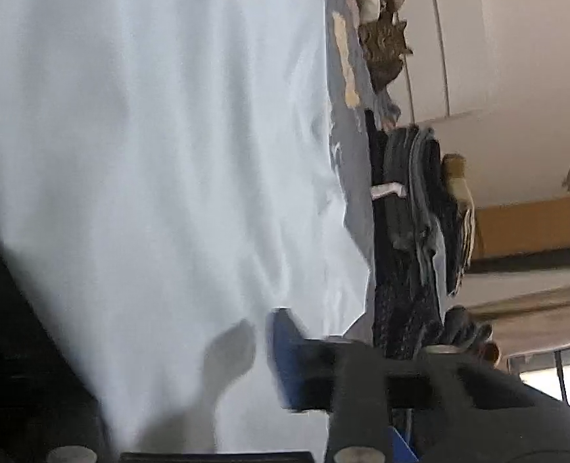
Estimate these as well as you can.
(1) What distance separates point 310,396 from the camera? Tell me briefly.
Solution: 0.11 m from the camera.
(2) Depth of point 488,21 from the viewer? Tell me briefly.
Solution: Estimated at 1.77 m.
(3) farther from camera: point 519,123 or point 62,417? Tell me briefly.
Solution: Point 519,123 is further.
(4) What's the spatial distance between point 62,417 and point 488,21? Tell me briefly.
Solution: 2.10 m
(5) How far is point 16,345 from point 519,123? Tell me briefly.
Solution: 2.36 m or so.
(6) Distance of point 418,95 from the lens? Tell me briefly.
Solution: 2.02 m, roughly.
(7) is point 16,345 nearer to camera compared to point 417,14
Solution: yep
